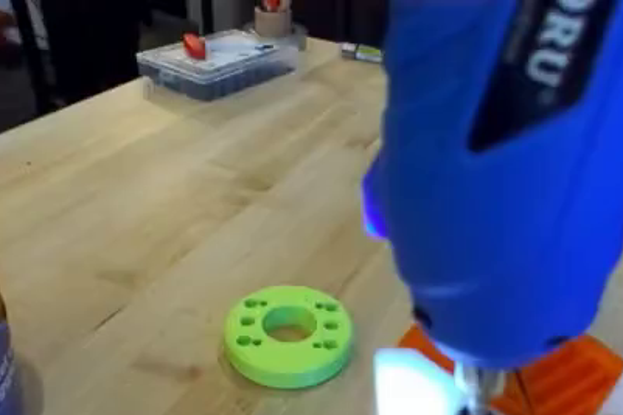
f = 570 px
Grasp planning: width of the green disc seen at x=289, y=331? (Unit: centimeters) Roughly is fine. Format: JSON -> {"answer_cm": 9}
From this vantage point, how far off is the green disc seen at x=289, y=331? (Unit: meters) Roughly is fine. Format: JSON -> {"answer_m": 0.41}
